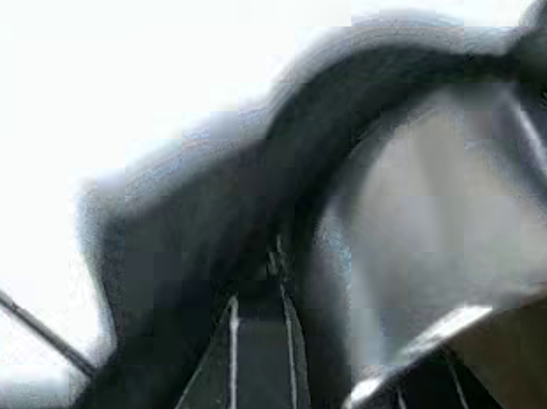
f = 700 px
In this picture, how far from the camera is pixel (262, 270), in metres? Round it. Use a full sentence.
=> Looking through the camera, pixel (262, 270) is about 0.09 metres away.
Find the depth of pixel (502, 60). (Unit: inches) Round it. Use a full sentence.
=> The depth of pixel (502, 60) is 4 inches.
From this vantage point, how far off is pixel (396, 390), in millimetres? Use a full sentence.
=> The depth of pixel (396, 390) is 69 millimetres.
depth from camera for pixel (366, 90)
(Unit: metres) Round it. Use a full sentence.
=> Measured from the camera, pixel (366, 90) is 0.10 metres away.
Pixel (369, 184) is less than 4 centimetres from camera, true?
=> no
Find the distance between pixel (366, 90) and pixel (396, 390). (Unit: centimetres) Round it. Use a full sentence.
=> The distance of pixel (366, 90) from pixel (396, 390) is about 4 centimetres.
